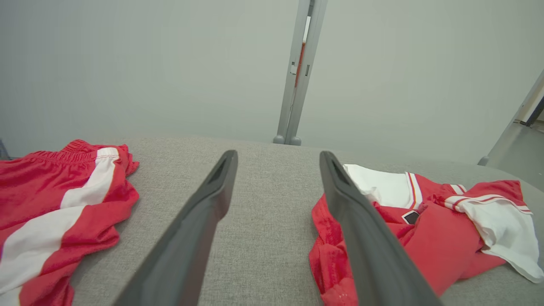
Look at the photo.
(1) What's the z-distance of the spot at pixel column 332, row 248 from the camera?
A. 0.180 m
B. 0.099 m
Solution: A
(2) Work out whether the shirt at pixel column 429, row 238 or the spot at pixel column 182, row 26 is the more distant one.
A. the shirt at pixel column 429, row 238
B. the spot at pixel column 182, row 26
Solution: B
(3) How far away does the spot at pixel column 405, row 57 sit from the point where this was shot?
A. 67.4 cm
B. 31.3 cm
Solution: A
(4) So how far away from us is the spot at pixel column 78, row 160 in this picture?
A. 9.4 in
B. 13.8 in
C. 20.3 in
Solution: A
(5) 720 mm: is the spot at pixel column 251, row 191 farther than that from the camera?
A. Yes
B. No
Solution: B
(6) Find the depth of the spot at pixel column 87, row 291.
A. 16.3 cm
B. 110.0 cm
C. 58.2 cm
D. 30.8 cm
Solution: A
